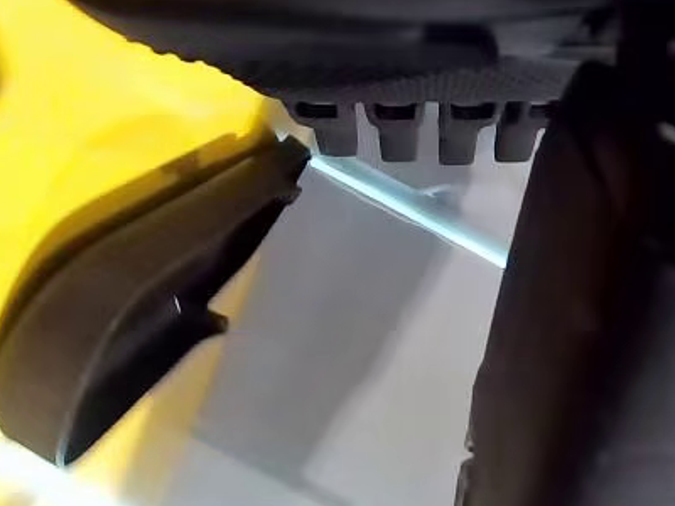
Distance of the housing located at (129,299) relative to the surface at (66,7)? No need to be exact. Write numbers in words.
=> Five inches.
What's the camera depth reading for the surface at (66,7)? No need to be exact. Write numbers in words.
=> Six inches.
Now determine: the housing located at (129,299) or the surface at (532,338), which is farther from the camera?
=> The housing located at (129,299).
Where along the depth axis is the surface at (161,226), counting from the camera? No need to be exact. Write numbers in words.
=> Eleven inches.
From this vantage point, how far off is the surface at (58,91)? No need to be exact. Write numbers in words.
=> Seven inches.
